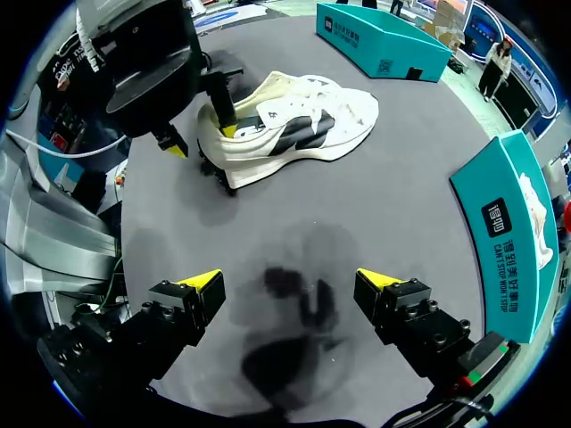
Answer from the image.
Find out if point x=407, y=295 is farther than 3 centimetres from the camera
Answer:
yes
Can you tell how far point x=423, y=164 is from the camera? Answer in a sentence.
Answer:
The depth is 27.3 centimetres.
please estimate depth for point x=422, y=188
Answer in a sentence.
Answer:
I'd say 25.8 centimetres.
Point x=203, y=143 — depth? Tell me briefly.
Answer:
Roughly 20.3 centimetres from the viewpoint.
So how far away from us is point x=431, y=279 in this picture? Answer in a sentence.
Answer:
The camera is 20.8 centimetres from point x=431, y=279.
For this image, determine the depth of point x=307, y=87. Tell me briefly.
Answer:
Somewhere near 22.1 centimetres.
How far off is point x=250, y=110 from whoever took this picture? Tell me briefly.
Answer:
About 23.9 centimetres from the camera.
need distance point x=307, y=87 to point x=250, y=110
Answer in a sentence.
Answer:
It's about 8.5 centimetres.
